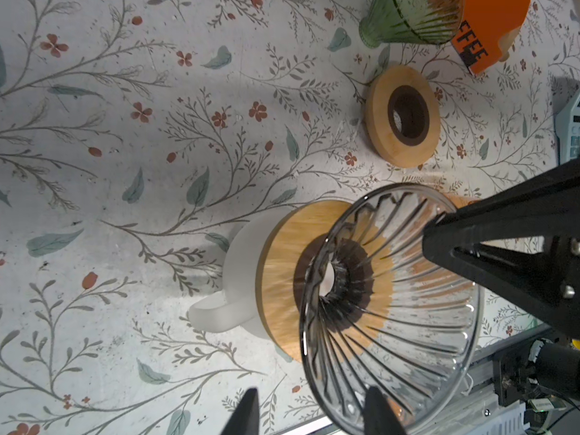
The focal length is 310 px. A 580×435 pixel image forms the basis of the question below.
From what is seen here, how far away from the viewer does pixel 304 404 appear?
0.294 m

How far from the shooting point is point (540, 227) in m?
0.126

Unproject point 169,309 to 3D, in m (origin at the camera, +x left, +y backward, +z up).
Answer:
(0.093, -0.249, -0.067)

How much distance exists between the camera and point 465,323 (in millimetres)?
167

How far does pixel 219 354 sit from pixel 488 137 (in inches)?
16.97

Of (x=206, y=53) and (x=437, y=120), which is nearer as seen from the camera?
(x=206, y=53)

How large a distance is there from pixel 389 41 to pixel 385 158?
0.106 metres

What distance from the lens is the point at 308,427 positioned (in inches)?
11.54

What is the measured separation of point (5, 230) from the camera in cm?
21.3

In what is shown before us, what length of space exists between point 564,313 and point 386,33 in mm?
264

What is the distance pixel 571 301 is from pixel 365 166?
22.7 centimetres

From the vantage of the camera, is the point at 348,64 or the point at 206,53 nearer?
the point at 206,53

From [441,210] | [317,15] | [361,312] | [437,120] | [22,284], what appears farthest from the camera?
[437,120]

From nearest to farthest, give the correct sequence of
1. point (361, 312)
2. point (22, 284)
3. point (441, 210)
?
point (441, 210) → point (361, 312) → point (22, 284)

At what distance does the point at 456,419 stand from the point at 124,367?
0.383 metres

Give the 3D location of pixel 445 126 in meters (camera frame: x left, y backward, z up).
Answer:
(-0.200, -0.392, 0.108)

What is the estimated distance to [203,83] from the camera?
269mm

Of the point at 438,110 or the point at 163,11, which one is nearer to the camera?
the point at 163,11

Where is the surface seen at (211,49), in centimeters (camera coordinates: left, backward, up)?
(6.4, -27.3, 13.1)

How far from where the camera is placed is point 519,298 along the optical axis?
5.71 inches

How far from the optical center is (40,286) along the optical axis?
8.60 inches

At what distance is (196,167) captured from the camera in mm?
263

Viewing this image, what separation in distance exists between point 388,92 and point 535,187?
0.208m
